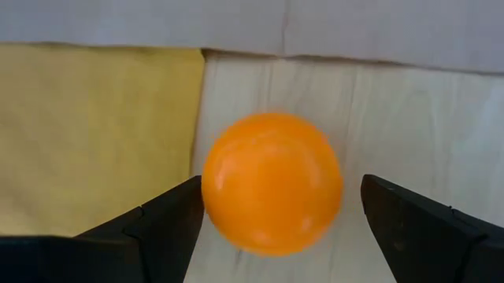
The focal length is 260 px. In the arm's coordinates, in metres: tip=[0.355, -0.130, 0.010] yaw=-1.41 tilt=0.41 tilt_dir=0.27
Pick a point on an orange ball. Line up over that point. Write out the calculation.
Orange ball: at (271, 185)
Where the gripper would land: (277, 188)
Error right in the image ≈ -0.003 m
Error up in the image ≈ 0.005 m
Image right, in the arm's axes = (cos(yaw), sin(yaw)) = (cos(-1.41), sin(-1.41)) = (0.160, -0.987)
Image up, in the arm's axes = (-sin(yaw), cos(yaw)) = (0.987, 0.160)
Move = error right × image right + error up × image up = -0.003 × (0.160, -0.987) + 0.005 × (0.987, 0.160) = (0.004, 0.004) m
Target = tip + move = (0.355, -0.130) + (0.004, 0.004) = (0.359, -0.126) m
Distance to move = √(0.004² + 0.004²) = 0.006 m
Lined up before the move (within 0.02 m)? 0.006 < 0.02, so yes
